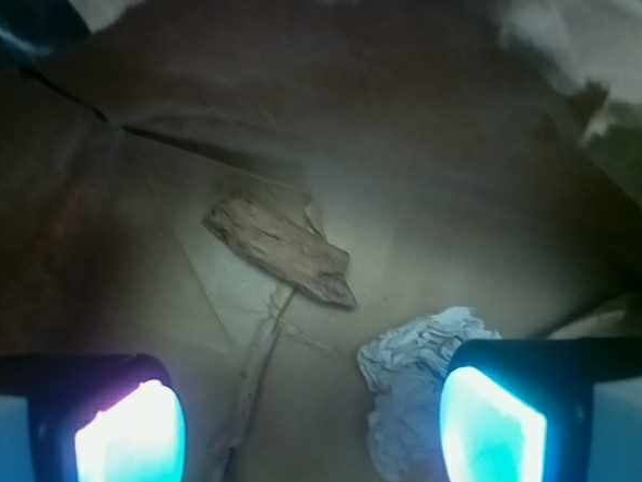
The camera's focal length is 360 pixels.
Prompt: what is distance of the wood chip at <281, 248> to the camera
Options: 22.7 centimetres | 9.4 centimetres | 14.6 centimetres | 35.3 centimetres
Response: 14.6 centimetres

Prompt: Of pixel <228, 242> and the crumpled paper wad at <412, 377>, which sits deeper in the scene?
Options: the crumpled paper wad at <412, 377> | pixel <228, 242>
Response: pixel <228, 242>

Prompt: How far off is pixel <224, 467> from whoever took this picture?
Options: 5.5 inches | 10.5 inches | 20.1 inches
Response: 5.5 inches

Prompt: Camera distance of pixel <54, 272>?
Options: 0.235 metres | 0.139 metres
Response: 0.139 metres

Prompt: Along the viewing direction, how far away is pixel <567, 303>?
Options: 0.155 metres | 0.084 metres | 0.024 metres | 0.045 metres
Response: 0.155 metres

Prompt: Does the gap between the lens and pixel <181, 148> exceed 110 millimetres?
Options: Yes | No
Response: Yes

